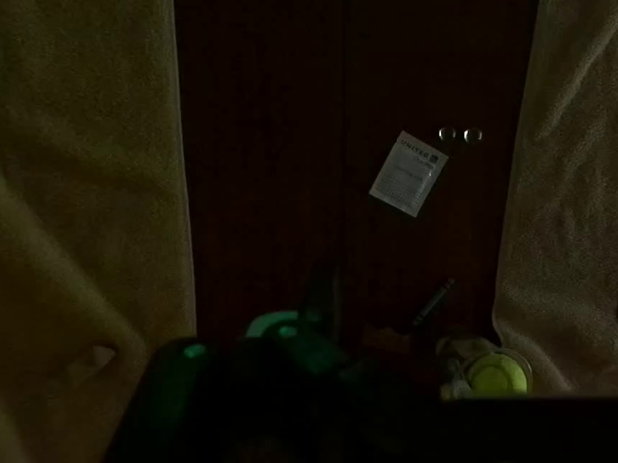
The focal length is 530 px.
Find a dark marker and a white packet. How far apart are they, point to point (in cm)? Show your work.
Dark marker: at (433, 302), depth ≈ 63.5 cm
White packet: at (409, 173), depth ≈ 59.5 cm
Offset across the image ≈ 15.6 cm
Depth offset = 63.5 − 59.5 = 4.0 cm
Straight-line distance = √(offset across the image² + depth offset²) = √(15.6² + 4.0²) = 16.1 cm
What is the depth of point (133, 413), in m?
0.091
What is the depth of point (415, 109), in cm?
58.2
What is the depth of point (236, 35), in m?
0.525
